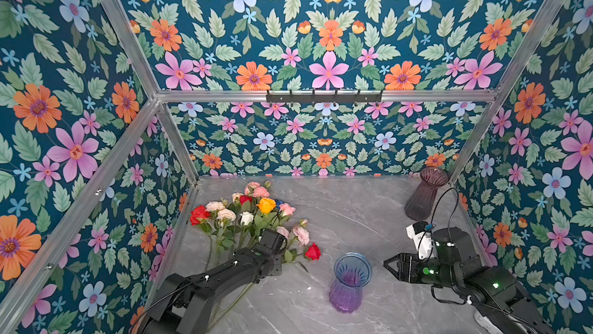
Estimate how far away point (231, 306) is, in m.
0.863
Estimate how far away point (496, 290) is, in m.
0.467
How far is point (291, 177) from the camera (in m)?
1.252
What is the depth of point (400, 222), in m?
1.077
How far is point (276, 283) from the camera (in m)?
0.918
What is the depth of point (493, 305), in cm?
46.0
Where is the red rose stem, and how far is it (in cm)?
(313, 253), 94.5 cm
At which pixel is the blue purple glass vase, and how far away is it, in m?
(353, 271), 0.770 m
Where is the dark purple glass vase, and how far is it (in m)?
(419, 206), 1.062 m
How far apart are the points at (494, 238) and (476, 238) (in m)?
0.085
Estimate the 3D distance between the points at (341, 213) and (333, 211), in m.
0.034
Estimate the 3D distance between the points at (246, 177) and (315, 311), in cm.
68.4
